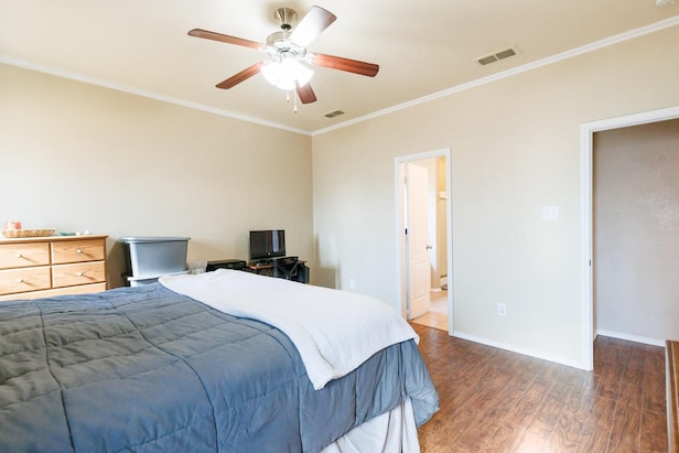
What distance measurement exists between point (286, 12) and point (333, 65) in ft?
1.56

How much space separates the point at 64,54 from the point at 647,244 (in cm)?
559

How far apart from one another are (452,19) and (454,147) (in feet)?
4.65

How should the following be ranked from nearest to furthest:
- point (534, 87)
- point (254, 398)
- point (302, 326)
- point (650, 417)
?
point (254, 398), point (302, 326), point (650, 417), point (534, 87)

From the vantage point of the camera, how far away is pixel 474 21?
237cm

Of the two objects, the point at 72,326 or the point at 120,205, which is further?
the point at 120,205

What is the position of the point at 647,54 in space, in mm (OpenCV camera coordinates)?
(2306, -1287, 2488)

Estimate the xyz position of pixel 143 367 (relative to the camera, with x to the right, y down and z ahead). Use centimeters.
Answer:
(-62, 44, 103)

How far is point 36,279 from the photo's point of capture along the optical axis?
98.6 inches

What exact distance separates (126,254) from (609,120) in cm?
445

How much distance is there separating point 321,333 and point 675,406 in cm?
110

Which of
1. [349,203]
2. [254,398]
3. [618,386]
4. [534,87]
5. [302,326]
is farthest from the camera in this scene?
[349,203]

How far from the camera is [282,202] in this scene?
15.7 feet

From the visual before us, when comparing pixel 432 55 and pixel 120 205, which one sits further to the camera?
pixel 120 205

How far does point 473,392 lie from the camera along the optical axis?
7.93 feet

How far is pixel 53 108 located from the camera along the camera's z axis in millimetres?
2977

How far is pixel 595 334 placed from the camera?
353 cm

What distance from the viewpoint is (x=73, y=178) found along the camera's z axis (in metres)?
3.07

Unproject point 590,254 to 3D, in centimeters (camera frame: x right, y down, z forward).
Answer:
(210, 23, 277)

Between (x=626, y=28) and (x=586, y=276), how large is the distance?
1911mm

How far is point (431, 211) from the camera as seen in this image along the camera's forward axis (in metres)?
5.86

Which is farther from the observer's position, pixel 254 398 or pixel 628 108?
pixel 628 108

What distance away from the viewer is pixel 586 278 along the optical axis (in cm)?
277
